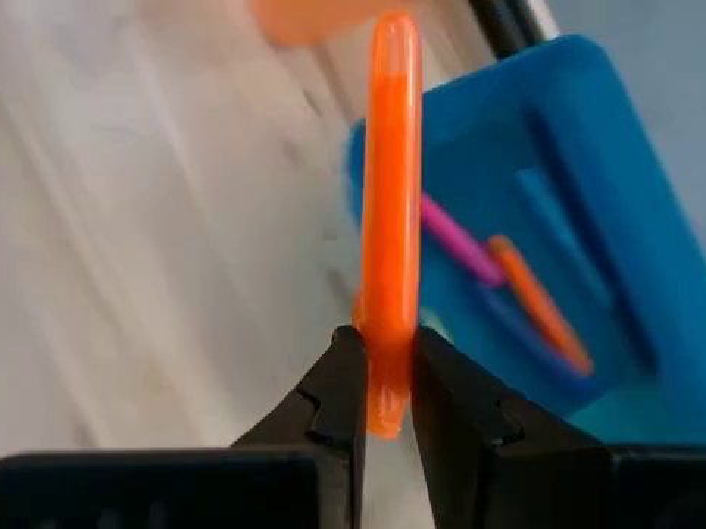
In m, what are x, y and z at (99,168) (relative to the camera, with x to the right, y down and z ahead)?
(-0.127, -0.048, 0.236)

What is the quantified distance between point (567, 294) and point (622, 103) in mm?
102

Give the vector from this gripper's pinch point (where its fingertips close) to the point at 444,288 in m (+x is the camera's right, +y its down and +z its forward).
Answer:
(0.040, -0.006, 0.146)

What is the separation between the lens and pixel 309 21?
0.255 meters

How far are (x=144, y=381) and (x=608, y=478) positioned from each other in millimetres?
232

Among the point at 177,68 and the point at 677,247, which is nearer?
the point at 677,247

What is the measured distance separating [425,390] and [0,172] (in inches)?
9.60

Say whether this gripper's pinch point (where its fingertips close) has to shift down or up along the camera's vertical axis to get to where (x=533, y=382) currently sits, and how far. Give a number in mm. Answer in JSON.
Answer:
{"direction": "down", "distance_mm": 44}

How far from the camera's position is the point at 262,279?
243mm

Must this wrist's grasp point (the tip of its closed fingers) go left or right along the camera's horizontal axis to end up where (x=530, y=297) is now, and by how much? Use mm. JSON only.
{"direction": "right", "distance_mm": 84}

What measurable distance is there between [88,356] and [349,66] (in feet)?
0.656

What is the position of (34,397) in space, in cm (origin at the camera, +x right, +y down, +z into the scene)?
(-15.1, 6.3, 22.2)

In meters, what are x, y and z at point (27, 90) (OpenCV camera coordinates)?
(-0.163, -0.087, 0.234)

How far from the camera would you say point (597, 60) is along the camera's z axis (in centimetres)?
21.0

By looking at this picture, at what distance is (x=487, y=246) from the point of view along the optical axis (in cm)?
25.7

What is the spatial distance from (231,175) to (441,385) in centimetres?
19.6

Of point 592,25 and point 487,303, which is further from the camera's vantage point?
point 592,25

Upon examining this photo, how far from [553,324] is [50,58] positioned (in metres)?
0.292

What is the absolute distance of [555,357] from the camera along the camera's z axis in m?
0.256

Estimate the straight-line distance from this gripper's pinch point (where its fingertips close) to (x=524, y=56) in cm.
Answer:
15.6

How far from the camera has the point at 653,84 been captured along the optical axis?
1.234m

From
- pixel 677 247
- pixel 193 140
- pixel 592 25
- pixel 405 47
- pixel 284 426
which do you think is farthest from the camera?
pixel 592 25

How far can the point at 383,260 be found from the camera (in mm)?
96

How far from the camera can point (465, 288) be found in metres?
0.256

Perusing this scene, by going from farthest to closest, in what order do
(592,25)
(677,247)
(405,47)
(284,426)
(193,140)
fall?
(592,25) > (193,140) > (677,247) > (405,47) > (284,426)

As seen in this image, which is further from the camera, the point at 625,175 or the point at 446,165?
the point at 446,165

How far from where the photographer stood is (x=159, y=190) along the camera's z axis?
0.239 metres
